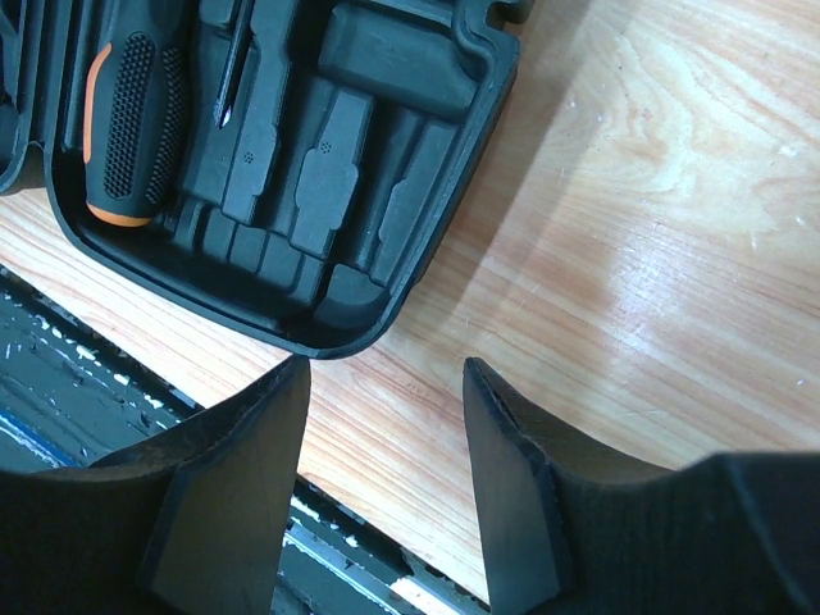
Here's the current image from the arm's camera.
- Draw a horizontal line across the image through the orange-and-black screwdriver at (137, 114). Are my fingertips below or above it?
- below
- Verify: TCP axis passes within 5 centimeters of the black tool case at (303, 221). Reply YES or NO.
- YES
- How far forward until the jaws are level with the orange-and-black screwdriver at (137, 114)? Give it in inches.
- 2.7 inches
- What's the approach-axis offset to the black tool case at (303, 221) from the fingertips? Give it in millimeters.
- 41 millimeters
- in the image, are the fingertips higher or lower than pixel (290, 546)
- higher
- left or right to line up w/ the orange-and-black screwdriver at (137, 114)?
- left
